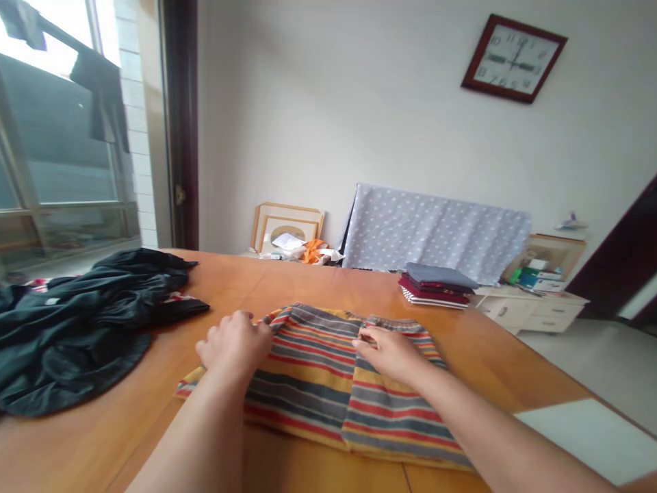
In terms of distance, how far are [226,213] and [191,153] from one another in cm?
58.2

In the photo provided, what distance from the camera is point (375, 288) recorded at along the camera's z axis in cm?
77.5

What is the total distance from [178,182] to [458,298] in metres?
1.506

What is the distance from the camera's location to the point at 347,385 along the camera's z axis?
1.117 ft

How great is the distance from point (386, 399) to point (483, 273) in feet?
5.931

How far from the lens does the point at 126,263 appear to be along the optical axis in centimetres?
54.8

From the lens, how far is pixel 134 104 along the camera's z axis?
1.123m

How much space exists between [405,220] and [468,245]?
0.589 metres

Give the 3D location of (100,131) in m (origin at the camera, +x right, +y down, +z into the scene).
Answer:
(-1.769, -1.187, 1.850)

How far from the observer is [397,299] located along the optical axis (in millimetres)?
734

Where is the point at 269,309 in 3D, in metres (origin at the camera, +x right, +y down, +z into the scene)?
(-0.147, 0.209, 0.547)

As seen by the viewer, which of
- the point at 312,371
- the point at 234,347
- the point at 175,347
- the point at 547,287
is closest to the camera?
the point at 234,347

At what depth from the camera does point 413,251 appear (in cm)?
153.1

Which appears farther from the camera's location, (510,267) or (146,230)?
(510,267)

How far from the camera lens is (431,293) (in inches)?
25.35

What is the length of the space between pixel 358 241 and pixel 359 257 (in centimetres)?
15.9

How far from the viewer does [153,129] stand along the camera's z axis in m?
1.126

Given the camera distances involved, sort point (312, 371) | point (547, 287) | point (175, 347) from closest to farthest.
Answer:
point (312, 371)
point (175, 347)
point (547, 287)

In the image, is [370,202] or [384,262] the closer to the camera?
[370,202]

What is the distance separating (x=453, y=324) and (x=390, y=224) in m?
0.978

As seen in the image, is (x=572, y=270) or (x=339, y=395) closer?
(x=339, y=395)

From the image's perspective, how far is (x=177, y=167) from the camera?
3.967ft

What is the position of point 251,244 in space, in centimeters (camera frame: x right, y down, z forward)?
(-59.0, -2.1, 172.6)
